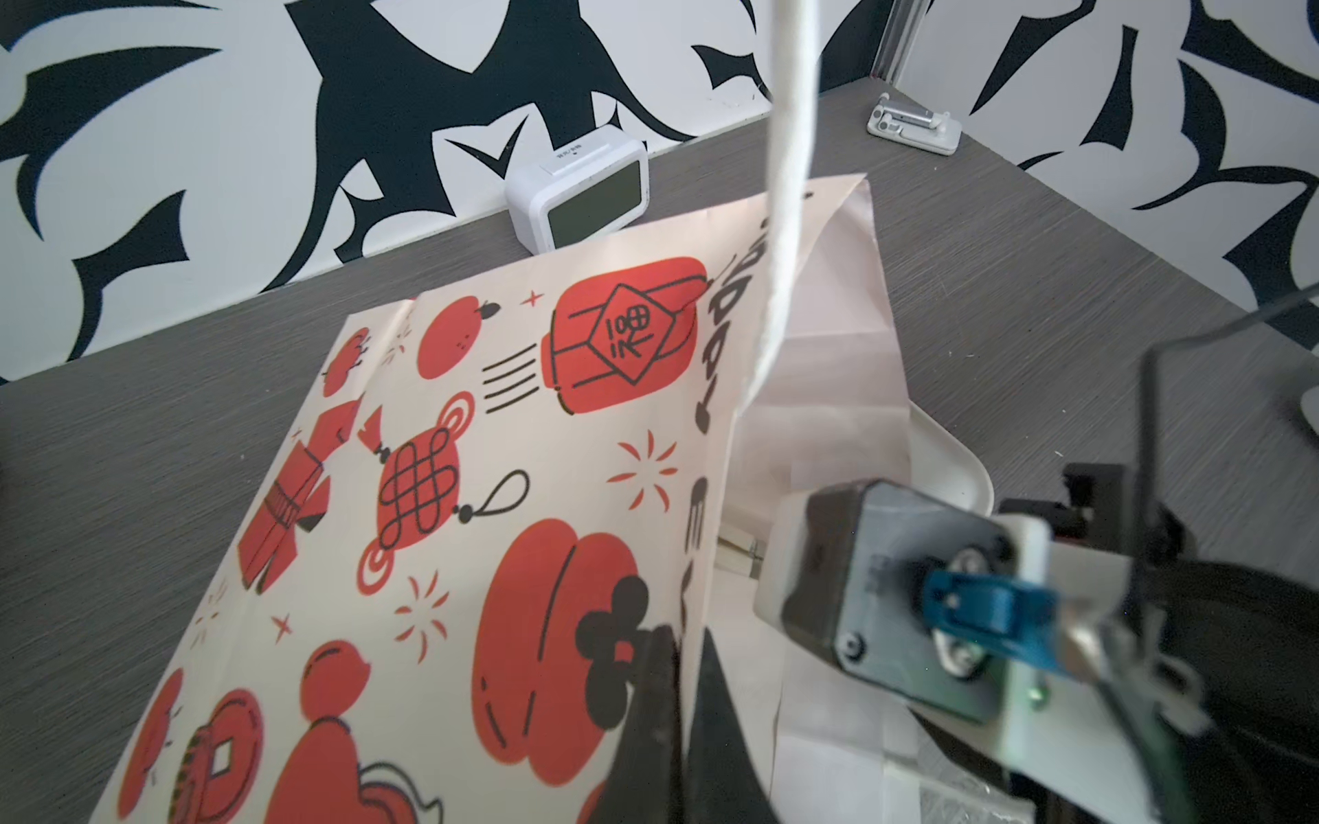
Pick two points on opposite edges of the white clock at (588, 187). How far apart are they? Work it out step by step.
Real size ≈ 13.9 cm
Opposite edges: (513, 225), (647, 159)
Apparent size = √((647 − 513)² + (225 − 159)²) = 149 px
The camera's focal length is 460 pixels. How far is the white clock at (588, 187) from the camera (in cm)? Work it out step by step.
Distance from the camera = focal length × real size ÷ apparent size = 460 × 13.9 ÷ 149 = 42.9 cm
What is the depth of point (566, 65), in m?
0.464
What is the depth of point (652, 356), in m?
0.145
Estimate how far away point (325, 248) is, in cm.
45.2
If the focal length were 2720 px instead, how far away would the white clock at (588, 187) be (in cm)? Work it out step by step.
Distance from the camera = focal length × real size ÷ apparent size = 2720 × 13.9 ÷ 149 = 253.7 cm
